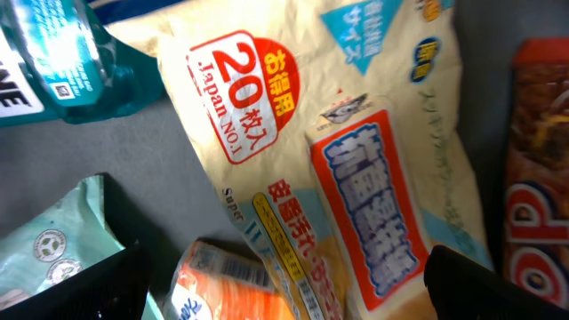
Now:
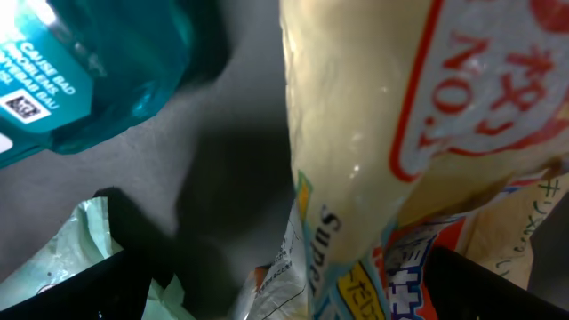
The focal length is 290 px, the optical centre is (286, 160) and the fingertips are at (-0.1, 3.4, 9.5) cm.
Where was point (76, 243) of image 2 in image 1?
[76, 203]
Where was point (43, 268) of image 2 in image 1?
[48, 218]
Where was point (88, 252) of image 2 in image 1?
[83, 210]
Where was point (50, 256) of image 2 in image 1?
[55, 210]
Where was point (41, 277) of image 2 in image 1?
[45, 224]
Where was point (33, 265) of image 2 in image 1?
[42, 216]
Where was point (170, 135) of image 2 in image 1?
[138, 133]
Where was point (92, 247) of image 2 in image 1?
[86, 207]
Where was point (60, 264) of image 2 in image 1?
[62, 216]
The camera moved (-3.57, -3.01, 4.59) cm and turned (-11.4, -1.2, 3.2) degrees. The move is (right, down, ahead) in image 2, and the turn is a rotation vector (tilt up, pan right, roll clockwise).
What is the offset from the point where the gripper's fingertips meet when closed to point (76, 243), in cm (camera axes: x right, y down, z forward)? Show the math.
Match in image 1: (76, 203)
Lens distortion: small
With the camera's turn undone = (76, 203) rotated by (11.4, 1.2, -3.2) degrees = (89, 156)
Disparity in y = 156 - 243 = -87 px
Pixels from centre = 156 - 160 = -4 px
Depth = (focal length * move down - pixels from centre * move ahead) / disparity = (290 * (-3.01) - (-4) * 4.59) / (-87) = (-872.9 - (-18.36)) / (-87) = -854.54 / (-87) = 9.8 cm
Right of the camera = (x - centre x) * depth / focal length = (76 - 286) * 9.8 / 290 = -7.1 cm
Down from the camera = (y - centre y) * depth / focal length = (243 - 160) * 9.8 / 290 = 2.8 cm
Offset = (right, down, depth) - fingertips = (-7.1, 2.8, 9.8) - (-0.1, 3.4, 9.5) = (-7.0, -0.6, 0.3) cm
Between the fingers? no
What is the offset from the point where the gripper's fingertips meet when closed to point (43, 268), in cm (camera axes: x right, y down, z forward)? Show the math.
Match in image 1: (48, 218)
Lens distortion: small
With the camera's turn undone = (48, 218) rotated by (11.4, 1.2, -3.2) degrees = (65, 172)
Disparity in y = 172 - 268 = -96 px
Pixels from centre = 172 - 160 = 12 px
Depth = (focal length * move down - pixels from centre * move ahead) / disparity = (290 * (-3.01) - 12 * 4.59) / (-96) = (-872.9 - 55.08) / (-96) = -927.98 / (-96) = 9.7 cm
Right of the camera ≈ -8.3 cm
Down from the camera ≈ 3.6 cm
Offset = (right, down, depth) - fingertips = (-8.3, 3.6, 9.7) - (-0.1, 3.4, 9.5) = (-8.2, 0.2, 0.2) cm
Between the fingers? no
